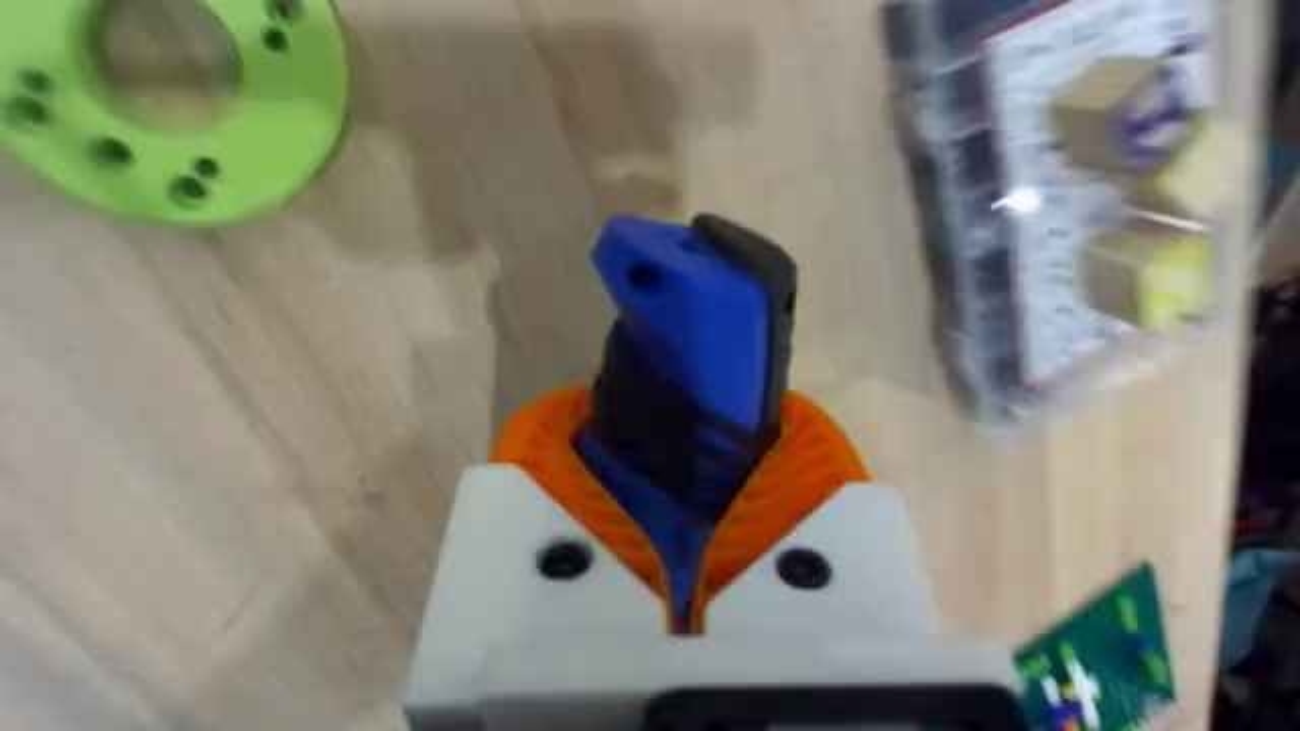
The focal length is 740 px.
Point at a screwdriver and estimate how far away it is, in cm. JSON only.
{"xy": [691, 323], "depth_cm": 14.6}
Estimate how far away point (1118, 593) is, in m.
0.486
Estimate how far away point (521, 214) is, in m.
0.253
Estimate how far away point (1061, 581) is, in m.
0.458
